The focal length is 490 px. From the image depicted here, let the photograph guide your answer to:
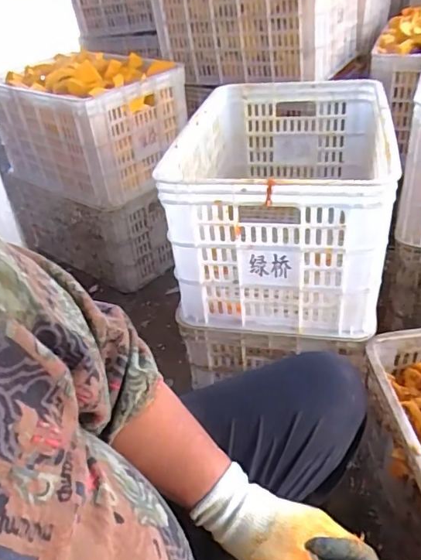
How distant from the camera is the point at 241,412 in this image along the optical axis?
1.687 ft

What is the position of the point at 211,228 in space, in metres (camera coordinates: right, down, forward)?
(0.002, -0.080, 0.751)

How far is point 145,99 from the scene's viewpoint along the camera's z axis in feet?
3.883

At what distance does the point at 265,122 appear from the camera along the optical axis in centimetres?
111.3

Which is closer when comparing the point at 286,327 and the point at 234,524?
the point at 234,524

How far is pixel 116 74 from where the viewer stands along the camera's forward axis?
3.827ft

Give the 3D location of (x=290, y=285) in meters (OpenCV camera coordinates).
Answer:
(0.130, 0.008, 0.784)

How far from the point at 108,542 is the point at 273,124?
1016 mm

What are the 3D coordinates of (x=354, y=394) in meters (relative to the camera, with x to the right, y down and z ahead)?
(0.157, 0.125, 0.530)

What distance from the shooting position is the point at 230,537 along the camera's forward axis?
1.288 ft

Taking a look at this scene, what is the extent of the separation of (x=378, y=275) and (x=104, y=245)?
82.8 centimetres

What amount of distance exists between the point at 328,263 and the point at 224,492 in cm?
43.3

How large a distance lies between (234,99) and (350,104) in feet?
0.841

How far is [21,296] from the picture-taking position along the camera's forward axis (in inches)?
9.29

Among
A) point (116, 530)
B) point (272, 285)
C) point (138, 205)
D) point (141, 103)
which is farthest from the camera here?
point (138, 205)

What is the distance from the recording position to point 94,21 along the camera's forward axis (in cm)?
157.5

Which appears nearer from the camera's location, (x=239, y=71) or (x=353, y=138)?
(x=353, y=138)

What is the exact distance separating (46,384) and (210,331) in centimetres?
63.8

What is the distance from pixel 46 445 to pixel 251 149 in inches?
40.34

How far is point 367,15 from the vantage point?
141.2 centimetres

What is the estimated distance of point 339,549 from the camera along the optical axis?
390 mm

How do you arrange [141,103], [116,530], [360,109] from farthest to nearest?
[141,103] → [360,109] → [116,530]
